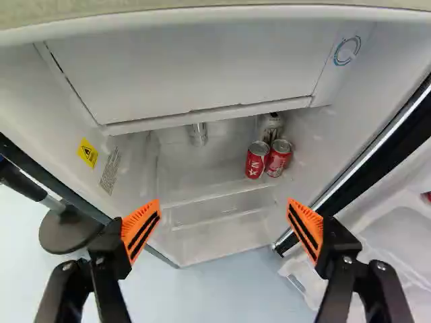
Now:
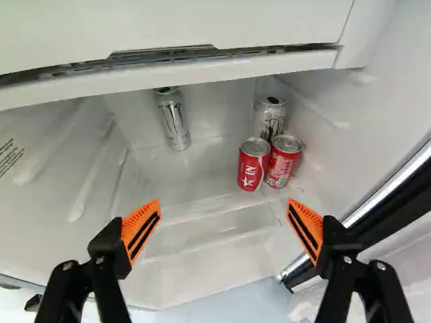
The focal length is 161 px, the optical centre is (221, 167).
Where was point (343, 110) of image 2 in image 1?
[318, 128]
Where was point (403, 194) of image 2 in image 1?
[348, 184]
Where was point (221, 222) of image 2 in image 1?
[230, 202]
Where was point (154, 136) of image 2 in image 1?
[179, 133]
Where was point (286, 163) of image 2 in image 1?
[281, 160]
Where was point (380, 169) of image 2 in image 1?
[336, 168]
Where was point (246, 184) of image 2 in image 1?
[251, 173]
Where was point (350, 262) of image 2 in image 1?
on the gripper
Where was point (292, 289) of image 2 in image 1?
[283, 254]
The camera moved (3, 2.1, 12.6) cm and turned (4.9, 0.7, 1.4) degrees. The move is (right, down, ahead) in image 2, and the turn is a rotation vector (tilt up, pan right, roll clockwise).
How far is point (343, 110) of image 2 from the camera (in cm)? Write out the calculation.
Same point in image 1: (318, 128)
Lens distortion: small
Without the rotation = (318, 128) rotated by (-4.9, -0.7, -1.4) degrees = (313, 140)
Disparity in x = 313 - 343 = -30 px
Pixels from centre = 313 - 221 = 92 px
Depth = (focal length * move right - pixels from centre * move ahead) / disparity = (161 * 3 - 92 * 12.6) / (-30) = (483 - 1159.2) / (-30) = -676.2 / (-30) = 22.5 cm
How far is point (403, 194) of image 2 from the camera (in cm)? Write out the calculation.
Same point in image 1: (348, 184)
Lens distortion: too large to triangulate
Depth: about 18.2 cm
